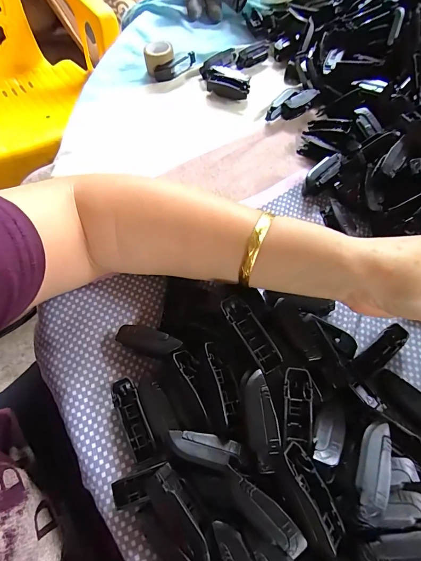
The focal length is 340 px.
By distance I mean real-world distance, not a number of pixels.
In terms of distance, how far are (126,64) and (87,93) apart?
68mm

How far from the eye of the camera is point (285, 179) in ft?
1.115

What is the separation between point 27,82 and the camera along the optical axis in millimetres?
1126

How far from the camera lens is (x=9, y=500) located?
0.222 metres

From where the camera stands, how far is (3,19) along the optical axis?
107.6 cm

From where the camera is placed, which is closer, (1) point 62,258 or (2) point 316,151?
(1) point 62,258

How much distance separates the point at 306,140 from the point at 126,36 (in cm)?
31.5

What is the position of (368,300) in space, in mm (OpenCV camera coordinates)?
(95, 12, 204)

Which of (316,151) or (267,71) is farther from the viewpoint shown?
(267,71)

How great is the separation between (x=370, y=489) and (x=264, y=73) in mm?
446

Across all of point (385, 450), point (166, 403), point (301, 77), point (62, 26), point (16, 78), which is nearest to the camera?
point (385, 450)

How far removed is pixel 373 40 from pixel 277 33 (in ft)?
0.401

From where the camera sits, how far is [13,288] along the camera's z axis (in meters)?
0.201

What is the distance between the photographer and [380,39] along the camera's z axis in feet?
1.222

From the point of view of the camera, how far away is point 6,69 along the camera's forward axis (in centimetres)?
112.4

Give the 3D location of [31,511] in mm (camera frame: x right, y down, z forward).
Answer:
(-127, 164, 240)

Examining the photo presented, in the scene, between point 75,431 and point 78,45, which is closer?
point 75,431

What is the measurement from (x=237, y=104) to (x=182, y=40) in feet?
0.478

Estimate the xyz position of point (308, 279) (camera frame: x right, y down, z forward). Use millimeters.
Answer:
(63, -1, 220)

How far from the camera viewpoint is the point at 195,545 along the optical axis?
0.186 meters

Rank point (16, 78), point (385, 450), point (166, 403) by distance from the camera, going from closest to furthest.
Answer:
point (385, 450) → point (166, 403) → point (16, 78)

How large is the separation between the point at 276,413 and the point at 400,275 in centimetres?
10.6

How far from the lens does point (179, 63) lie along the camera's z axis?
0.413 m
